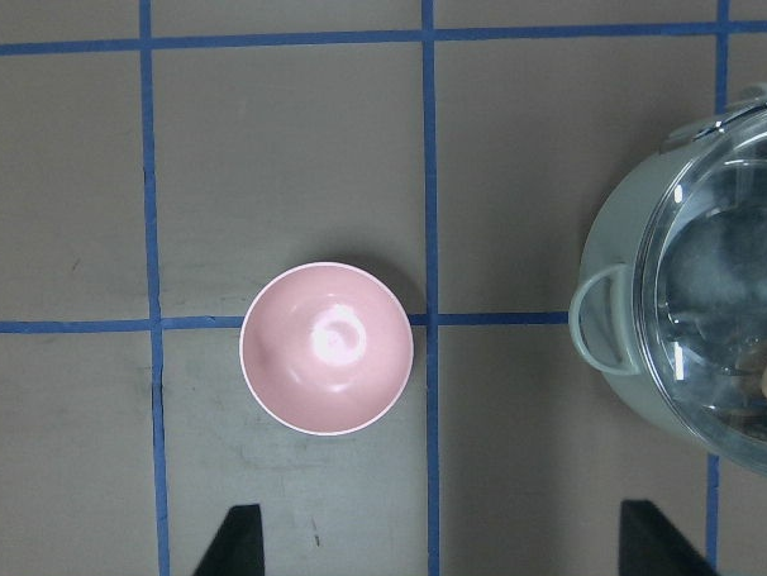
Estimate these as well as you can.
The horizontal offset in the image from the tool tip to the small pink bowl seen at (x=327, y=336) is 6.7 cm to the left.
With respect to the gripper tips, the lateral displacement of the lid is 23.4 cm to the right.
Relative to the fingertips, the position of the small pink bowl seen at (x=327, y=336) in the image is higher.
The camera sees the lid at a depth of 44.6 cm.
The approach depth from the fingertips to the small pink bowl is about 34.1 cm.
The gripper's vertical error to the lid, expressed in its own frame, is 6.3 cm up.
